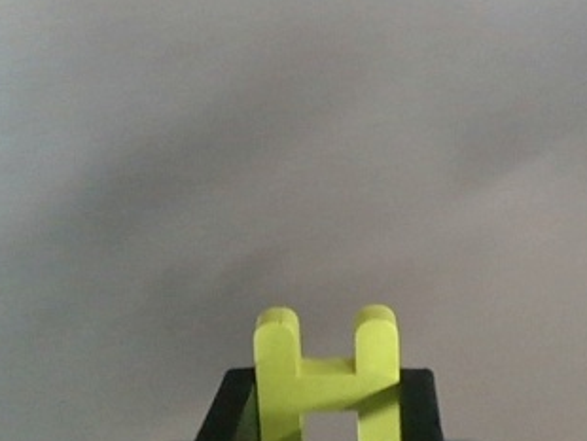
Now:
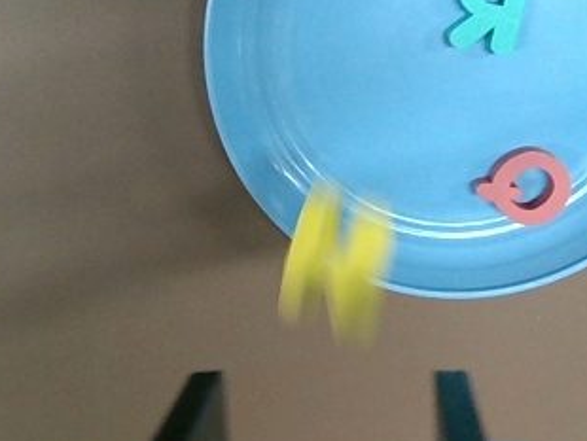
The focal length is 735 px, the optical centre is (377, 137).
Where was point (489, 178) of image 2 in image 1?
out of view
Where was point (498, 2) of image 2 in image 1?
out of view
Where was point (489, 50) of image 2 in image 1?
out of view
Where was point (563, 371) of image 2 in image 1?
out of view
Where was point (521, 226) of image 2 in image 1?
out of view
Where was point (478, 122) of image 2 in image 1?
out of view
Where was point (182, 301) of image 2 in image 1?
out of view
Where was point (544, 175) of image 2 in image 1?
out of view
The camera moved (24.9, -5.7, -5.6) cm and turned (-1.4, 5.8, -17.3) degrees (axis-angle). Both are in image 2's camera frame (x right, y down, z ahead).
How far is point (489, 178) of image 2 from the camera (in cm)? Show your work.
Same point in image 1: out of view, so can't triangulate
Depth ≈ 30.0 cm
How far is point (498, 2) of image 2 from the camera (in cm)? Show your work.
Same point in image 1: out of view, so can't triangulate
Depth ≈ 27.8 cm
